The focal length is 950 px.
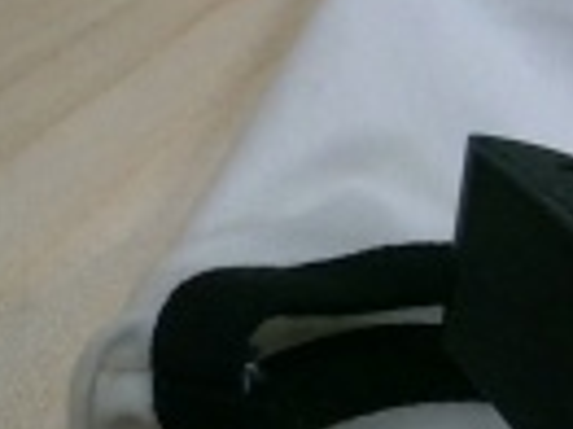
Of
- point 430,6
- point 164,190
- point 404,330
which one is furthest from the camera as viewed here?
point 430,6

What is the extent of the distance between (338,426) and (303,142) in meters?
0.041

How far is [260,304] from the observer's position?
0.105 meters

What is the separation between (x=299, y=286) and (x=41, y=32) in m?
0.062

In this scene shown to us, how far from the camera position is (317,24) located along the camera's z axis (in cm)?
15.3

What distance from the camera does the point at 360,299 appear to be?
0.107 meters

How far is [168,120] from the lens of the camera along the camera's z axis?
0.139m

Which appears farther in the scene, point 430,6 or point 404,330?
point 430,6

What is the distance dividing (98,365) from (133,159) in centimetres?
3.1

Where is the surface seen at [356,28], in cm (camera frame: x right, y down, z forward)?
(1.0, -2.9, 15.4)

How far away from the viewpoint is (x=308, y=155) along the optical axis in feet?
0.457

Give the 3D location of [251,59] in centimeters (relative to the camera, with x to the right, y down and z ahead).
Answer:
(-0.6, -2.4, 14.9)

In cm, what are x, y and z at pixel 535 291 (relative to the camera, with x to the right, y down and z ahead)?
(2.1, 0.6, 9.0)

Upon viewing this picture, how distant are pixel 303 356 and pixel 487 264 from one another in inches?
1.17

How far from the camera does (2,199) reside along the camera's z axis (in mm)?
125

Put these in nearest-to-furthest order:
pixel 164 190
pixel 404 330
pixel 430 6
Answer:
pixel 404 330, pixel 164 190, pixel 430 6

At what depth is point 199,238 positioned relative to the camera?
0.421 ft

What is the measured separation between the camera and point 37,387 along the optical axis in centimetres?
11.5

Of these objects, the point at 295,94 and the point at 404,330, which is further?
the point at 295,94

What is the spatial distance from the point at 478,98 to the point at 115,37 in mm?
56

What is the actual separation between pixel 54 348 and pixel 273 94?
52 mm

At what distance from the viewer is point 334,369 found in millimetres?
120
